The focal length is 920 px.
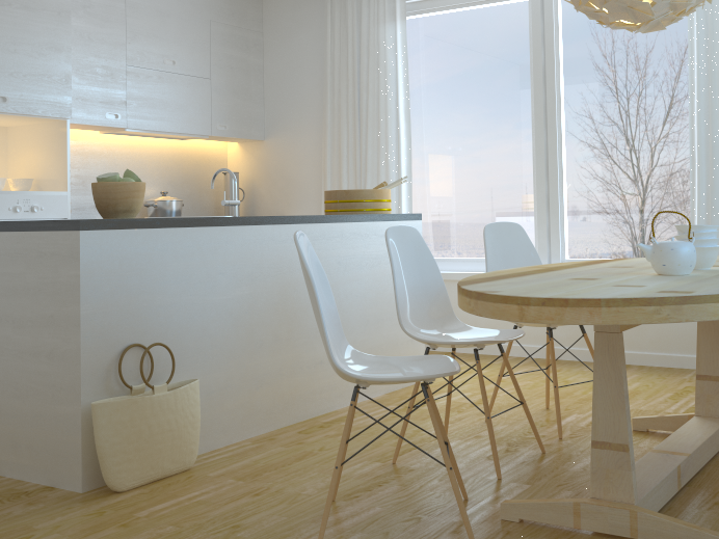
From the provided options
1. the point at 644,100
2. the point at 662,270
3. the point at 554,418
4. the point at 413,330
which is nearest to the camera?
the point at 662,270

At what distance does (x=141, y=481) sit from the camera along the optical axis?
3356 millimetres

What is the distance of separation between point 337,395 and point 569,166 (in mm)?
2349

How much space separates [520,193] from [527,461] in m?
2.86

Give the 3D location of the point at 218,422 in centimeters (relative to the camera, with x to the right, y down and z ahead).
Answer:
(-58, 62, 388)

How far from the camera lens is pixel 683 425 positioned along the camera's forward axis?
365 cm

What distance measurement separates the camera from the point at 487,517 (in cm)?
292

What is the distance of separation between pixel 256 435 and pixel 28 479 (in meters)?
0.97

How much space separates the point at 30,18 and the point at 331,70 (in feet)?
7.49

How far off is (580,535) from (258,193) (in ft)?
16.1

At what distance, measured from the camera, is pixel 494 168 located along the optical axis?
6.19 m

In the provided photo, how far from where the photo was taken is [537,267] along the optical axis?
11.8ft

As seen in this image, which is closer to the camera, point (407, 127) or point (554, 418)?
point (554, 418)

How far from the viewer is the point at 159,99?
624cm

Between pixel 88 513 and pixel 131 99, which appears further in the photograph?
pixel 131 99

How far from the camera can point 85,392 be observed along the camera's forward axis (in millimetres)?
3303

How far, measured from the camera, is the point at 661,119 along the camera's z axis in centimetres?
554

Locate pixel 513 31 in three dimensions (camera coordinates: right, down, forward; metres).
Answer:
(1.04, -1.60, 6.04)

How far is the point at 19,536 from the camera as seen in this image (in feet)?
9.46

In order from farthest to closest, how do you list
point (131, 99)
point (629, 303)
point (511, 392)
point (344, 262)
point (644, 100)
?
point (131, 99)
point (644, 100)
point (511, 392)
point (344, 262)
point (629, 303)

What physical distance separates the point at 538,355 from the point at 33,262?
3.54m

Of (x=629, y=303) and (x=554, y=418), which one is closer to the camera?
(x=629, y=303)

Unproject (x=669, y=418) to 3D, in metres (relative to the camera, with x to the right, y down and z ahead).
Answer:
(1.30, 0.62, 3.90)
